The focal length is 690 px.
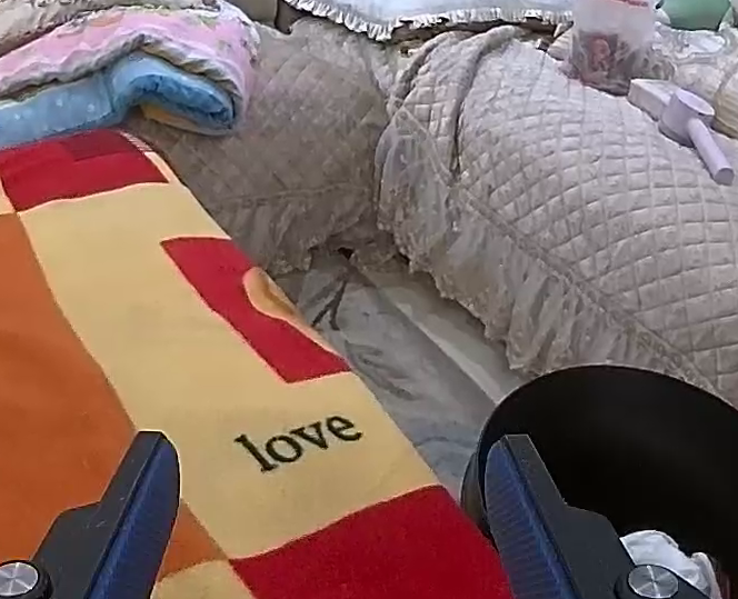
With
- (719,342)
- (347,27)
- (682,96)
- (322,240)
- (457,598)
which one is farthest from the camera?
(347,27)

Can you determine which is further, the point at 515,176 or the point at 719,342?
the point at 515,176

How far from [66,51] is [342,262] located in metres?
0.68

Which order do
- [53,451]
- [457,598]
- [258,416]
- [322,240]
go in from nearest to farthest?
[457,598]
[53,451]
[258,416]
[322,240]

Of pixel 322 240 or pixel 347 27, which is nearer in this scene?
pixel 322 240

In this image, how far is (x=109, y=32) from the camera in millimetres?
954

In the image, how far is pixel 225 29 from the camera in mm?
1060

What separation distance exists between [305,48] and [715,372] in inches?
39.46

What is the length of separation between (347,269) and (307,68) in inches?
15.76

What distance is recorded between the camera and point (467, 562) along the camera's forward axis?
0.891 ft

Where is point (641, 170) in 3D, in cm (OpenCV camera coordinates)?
(37.5, -17.4, 87.6)

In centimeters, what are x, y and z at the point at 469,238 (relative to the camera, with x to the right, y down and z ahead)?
(16.9, -10.2, 113.7)

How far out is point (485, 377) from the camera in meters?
1.13

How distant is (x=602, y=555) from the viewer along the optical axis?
0.09 metres

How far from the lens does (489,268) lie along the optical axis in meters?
1.10

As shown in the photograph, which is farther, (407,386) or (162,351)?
(407,386)

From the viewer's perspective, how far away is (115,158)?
552 mm

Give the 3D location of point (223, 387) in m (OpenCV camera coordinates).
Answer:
(-0.073, 0.044, 0.337)

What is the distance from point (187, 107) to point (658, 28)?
0.90 metres

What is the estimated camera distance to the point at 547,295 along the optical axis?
3.239 ft

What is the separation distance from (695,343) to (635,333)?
0.316ft

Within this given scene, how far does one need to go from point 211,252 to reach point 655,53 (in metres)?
1.04

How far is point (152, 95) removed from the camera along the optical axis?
3.142 feet
